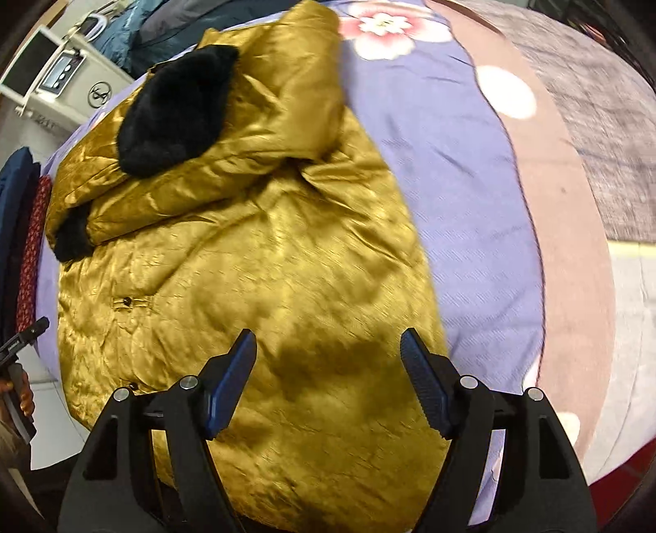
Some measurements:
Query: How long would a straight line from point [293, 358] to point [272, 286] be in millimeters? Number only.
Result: 49
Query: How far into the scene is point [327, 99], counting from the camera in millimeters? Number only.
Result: 152
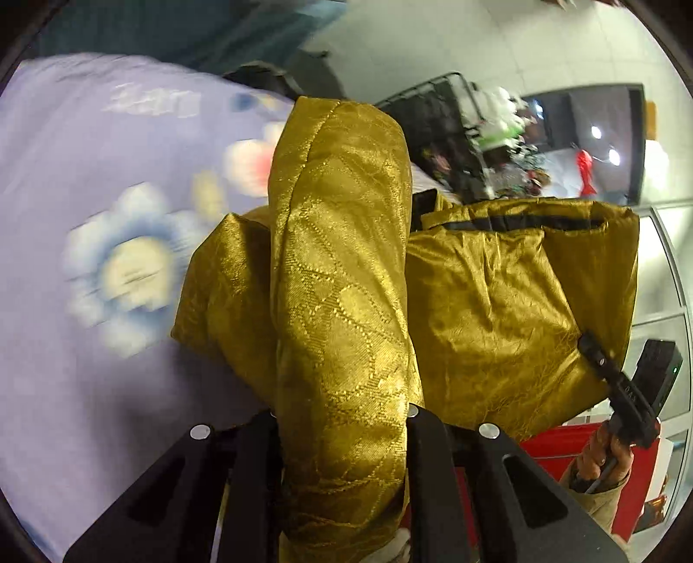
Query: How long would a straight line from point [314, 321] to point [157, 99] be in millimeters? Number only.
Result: 294
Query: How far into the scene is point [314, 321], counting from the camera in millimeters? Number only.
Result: 77
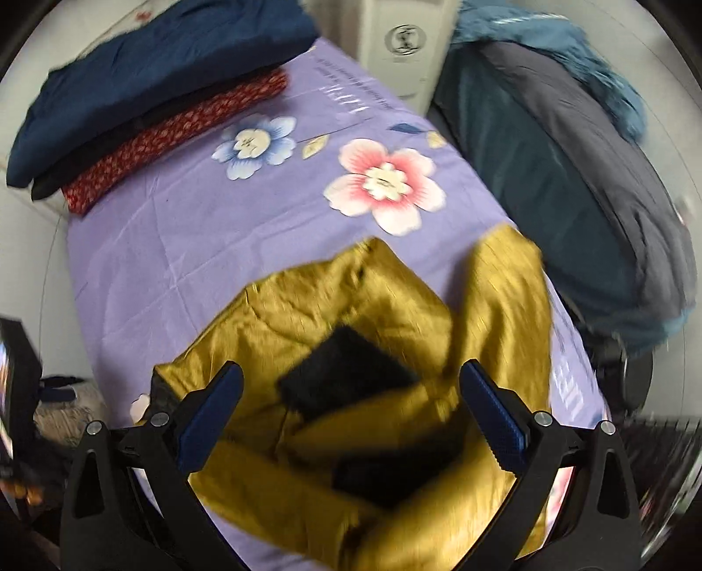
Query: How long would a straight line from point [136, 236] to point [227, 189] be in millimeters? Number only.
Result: 161
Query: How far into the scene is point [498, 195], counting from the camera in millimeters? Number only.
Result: 977
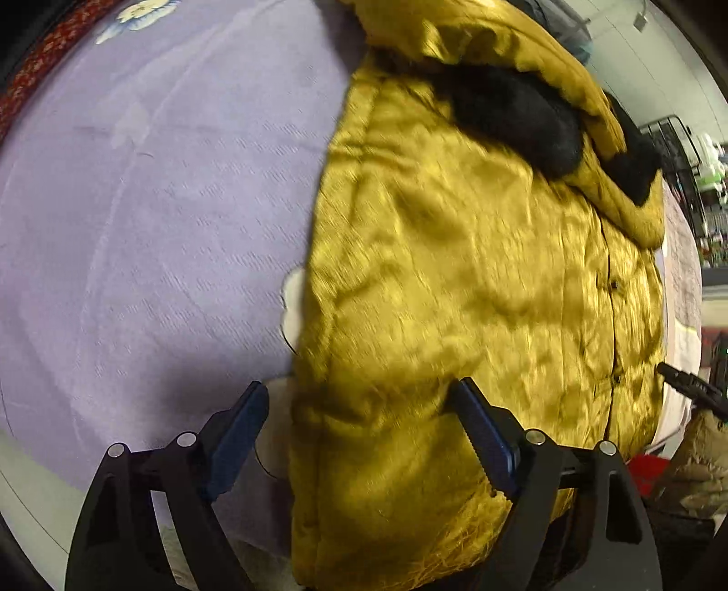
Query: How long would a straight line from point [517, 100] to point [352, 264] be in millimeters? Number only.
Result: 136
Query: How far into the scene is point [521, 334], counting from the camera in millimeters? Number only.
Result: 135
